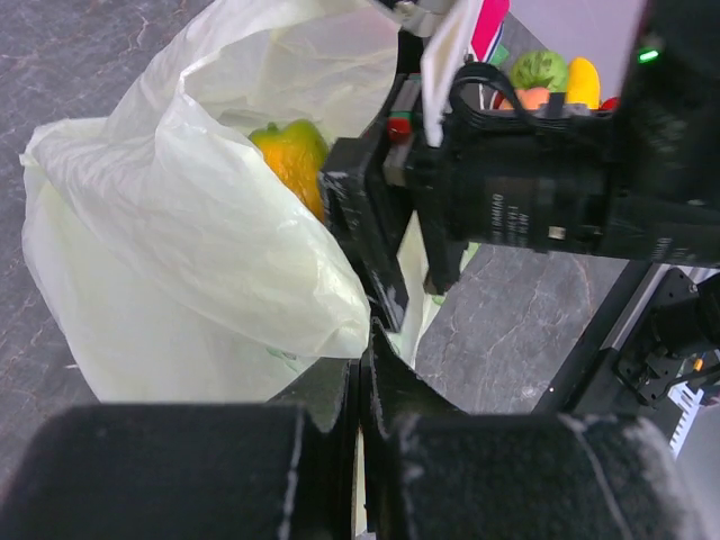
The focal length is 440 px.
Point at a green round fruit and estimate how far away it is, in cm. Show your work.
Position in the image: (538, 68)
Edges: (511, 71), (567, 71)
Size in pixels = 567 − 511 = 56 px
Actual size ≈ 6.6 cm
Distance = focal length × actual size / size in pixels = 440 × 6.6 / 56 = 51.9 cm
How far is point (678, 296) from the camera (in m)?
0.558
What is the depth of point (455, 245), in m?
0.184
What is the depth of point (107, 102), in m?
0.435
